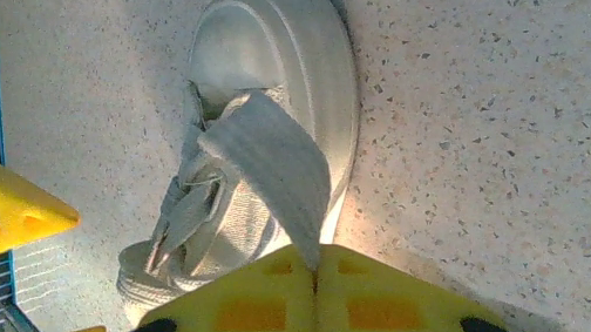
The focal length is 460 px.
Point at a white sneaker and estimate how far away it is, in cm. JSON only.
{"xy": [263, 32], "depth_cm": 19.7}
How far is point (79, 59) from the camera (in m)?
0.437
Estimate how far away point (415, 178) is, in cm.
20.6
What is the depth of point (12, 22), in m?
0.565
